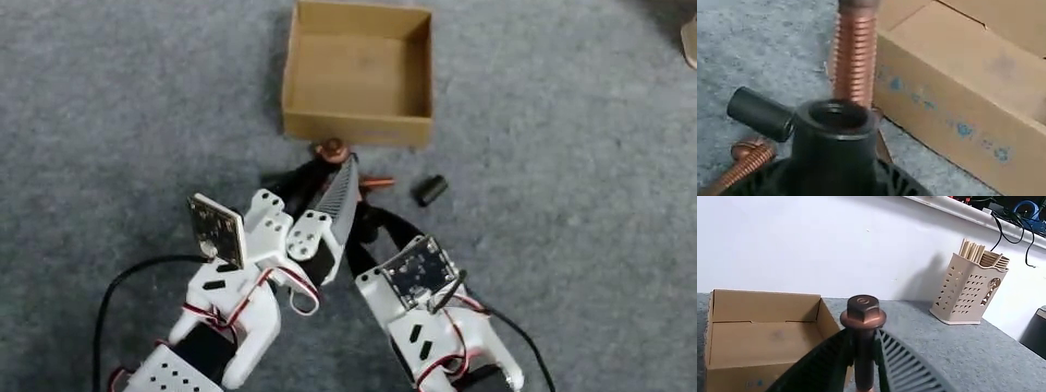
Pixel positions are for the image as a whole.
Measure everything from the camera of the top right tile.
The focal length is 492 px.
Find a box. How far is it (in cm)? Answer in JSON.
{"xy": [1006, 87], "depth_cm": 33.4}
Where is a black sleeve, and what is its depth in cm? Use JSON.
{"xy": [828, 180], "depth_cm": 10.5}
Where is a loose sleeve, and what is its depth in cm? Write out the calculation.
Position in the image: (759, 112)
Edge pixels: (754, 130), (769, 99)
Span in the image = √((769 − 754)² + (130 − 99)²) = 34 px
Actual span ≈ 1.8 cm
Depth = focal length × actual span ÷ span in the image = 492 × 1.8 ÷ 34 = 26.0 cm
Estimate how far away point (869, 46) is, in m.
0.119
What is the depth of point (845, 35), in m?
0.117
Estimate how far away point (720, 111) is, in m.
0.265
